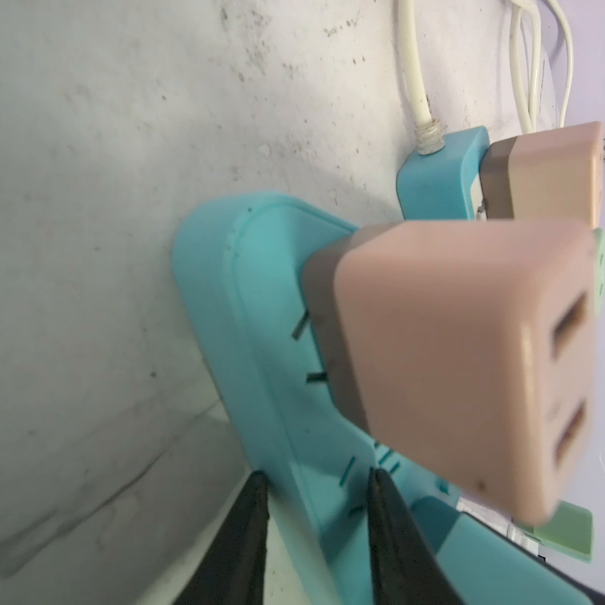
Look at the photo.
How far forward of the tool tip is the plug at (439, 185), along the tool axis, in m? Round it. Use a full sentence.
The forward offset of the plug at (439, 185) from the gripper's fingertips along the gripper's axis is 0.10 m.
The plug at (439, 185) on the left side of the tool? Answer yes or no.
no
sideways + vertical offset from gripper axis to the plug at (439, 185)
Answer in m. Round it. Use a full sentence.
To center the plug at (439, 185) on the tool axis, the gripper moves 0.06 m to the right and 0.06 m up.
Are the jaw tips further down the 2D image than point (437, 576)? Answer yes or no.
No.
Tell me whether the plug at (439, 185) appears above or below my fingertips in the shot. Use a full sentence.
In the shot, the plug at (439, 185) is above the fingertips.
